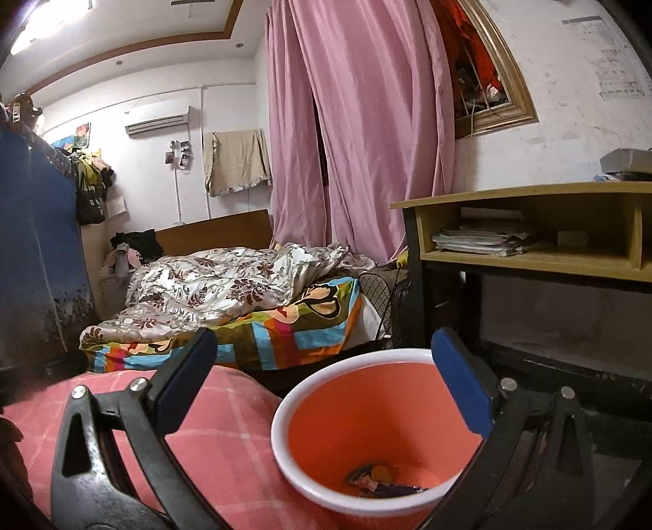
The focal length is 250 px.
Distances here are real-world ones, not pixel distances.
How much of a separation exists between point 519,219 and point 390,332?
512mm

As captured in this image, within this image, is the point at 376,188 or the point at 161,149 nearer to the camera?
the point at 376,188

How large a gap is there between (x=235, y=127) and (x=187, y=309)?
2523 mm

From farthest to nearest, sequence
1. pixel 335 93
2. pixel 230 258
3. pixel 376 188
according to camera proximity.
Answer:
pixel 230 258, pixel 335 93, pixel 376 188

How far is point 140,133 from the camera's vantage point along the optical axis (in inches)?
81.55

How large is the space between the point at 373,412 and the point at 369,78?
1259 millimetres

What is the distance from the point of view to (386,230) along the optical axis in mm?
1081

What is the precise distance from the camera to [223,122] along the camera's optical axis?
99.68 inches

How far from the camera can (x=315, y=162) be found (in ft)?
5.15

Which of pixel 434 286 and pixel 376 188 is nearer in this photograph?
pixel 434 286

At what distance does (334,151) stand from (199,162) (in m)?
1.89

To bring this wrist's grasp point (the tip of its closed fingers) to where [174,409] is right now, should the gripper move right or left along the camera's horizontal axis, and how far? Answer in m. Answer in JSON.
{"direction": "left", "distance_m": 0.052}

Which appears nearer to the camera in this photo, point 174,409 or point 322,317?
point 174,409

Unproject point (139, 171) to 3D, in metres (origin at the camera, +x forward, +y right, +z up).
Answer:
(2.136, -2.036, 0.994)

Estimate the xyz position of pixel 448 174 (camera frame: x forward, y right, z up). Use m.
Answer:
(0.753, 0.441, 0.294)

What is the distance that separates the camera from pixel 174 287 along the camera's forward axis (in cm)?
117.0

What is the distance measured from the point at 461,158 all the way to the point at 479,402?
3.056ft

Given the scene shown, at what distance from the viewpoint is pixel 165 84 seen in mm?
2113

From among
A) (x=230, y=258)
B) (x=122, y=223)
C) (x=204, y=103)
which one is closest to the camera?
(x=230, y=258)

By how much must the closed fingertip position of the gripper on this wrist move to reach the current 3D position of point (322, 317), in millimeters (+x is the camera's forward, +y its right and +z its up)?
(657, 3, -147)

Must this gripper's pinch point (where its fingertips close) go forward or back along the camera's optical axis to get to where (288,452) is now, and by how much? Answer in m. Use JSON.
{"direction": "forward", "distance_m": 0.078}

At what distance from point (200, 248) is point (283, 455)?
8.425 feet

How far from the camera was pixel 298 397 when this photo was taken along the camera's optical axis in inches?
12.24

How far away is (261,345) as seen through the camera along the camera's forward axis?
703mm

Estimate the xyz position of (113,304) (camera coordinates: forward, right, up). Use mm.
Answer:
(1685, -1901, -413)

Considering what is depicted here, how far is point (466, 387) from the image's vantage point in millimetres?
73

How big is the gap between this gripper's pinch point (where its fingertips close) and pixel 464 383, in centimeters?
7.6
